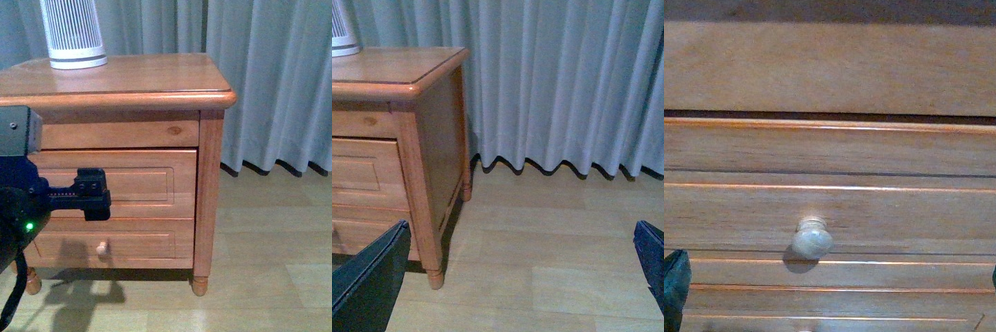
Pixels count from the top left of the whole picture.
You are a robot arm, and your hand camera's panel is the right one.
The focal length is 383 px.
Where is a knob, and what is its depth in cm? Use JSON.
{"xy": [812, 237], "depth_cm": 22.7}
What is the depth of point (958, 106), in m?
0.187
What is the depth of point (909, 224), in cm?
23.8
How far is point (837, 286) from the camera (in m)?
0.283
